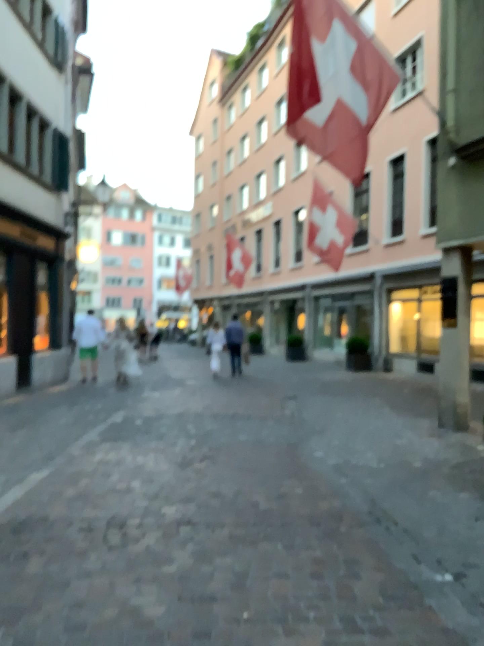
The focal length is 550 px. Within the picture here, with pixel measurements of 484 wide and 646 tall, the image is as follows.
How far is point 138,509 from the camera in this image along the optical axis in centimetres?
382

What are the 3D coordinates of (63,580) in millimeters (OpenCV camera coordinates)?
(-908, 1348, 2789)

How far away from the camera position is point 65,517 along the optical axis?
3.68 meters

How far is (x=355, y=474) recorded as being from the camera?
4.88 m

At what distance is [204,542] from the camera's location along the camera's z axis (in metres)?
3.28

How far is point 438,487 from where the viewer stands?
15.0 feet

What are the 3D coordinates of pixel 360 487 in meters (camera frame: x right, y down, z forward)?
(0.99, 1.42, 4.55)

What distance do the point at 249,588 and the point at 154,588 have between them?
48 cm

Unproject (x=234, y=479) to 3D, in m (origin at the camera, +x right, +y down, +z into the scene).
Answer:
(-0.06, 1.38, 4.61)

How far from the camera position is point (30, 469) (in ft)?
15.5

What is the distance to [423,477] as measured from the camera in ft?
15.9

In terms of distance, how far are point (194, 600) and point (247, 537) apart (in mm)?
833

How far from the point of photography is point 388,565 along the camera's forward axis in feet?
10.2

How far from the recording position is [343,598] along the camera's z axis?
8.81ft
